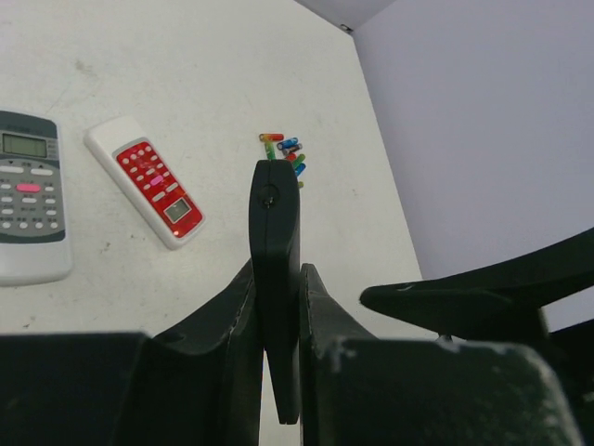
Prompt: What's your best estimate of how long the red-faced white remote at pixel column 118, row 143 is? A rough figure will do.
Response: 130 millimeters, roughly.

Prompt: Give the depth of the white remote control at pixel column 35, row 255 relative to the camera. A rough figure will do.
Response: It's roughly 263 millimeters from the lens.

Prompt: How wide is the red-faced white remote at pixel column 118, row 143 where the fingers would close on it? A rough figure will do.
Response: My estimate is 49 millimeters.

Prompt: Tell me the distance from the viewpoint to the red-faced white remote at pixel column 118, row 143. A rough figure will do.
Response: Its depth is about 332 millimeters.

